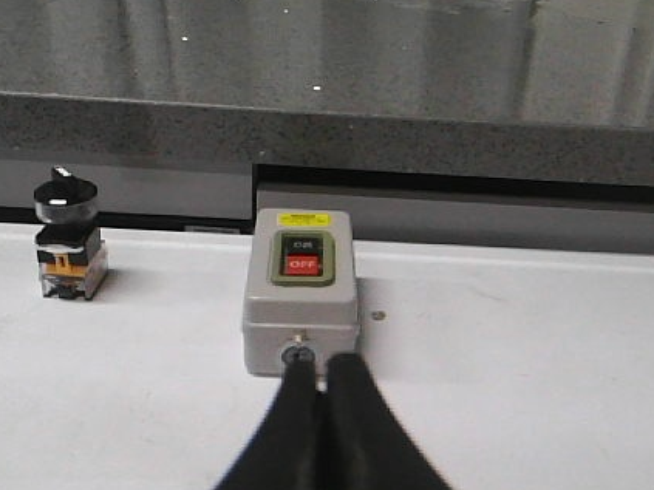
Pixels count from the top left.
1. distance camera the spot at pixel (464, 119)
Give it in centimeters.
About 48.4 centimeters.
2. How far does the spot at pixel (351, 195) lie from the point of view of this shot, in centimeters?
It's 52.5 centimeters away.
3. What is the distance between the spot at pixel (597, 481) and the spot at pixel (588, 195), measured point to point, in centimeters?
roughly 23.1 centimeters
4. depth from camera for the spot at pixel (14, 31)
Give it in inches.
The depth is 24.2 inches.
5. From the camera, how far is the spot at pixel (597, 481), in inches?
13.8 inches.
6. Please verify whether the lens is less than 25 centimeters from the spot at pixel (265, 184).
no
